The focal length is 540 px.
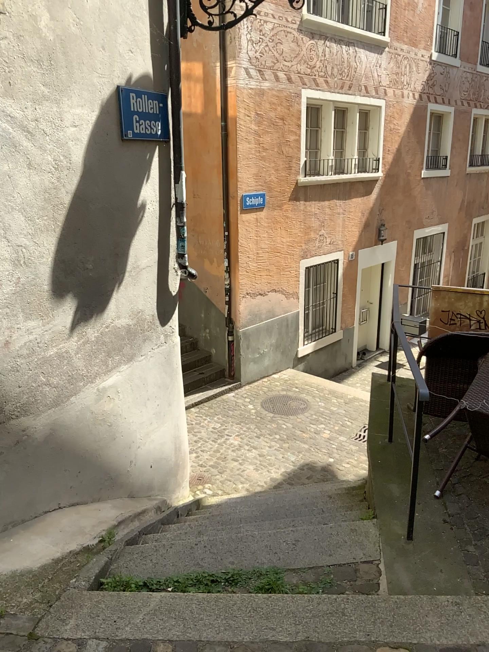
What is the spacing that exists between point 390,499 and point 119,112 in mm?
2857

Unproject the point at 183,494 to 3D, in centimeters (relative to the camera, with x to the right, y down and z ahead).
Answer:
(-51, 139, 445)

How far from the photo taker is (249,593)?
2.46m

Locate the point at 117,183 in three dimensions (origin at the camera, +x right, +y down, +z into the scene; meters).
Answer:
(-0.78, -0.86, 3.32)

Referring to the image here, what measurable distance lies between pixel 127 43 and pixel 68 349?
1.85 m

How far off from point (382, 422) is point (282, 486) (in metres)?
0.99

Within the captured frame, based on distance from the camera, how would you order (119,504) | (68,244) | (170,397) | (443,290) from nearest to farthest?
(68,244) < (119,504) < (170,397) < (443,290)

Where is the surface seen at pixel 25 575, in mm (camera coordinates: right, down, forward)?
(-1037, 1186, 2557)

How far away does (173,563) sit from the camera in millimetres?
2758

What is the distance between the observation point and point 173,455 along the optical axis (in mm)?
4355

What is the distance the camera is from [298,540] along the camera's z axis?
116 inches

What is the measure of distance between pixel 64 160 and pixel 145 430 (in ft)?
6.55

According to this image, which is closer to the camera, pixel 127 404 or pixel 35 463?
pixel 35 463

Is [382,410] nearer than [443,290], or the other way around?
[382,410]

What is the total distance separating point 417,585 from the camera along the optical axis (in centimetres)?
252

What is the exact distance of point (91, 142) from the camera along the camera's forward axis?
3055 millimetres

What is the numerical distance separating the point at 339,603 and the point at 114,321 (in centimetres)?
211

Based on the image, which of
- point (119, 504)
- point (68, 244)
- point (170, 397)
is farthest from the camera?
point (170, 397)

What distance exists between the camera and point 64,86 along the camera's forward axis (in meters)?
2.82

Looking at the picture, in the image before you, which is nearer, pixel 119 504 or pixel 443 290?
pixel 119 504

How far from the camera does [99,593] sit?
2424 millimetres

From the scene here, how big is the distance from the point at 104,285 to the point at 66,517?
139 cm

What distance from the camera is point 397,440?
13.3 ft
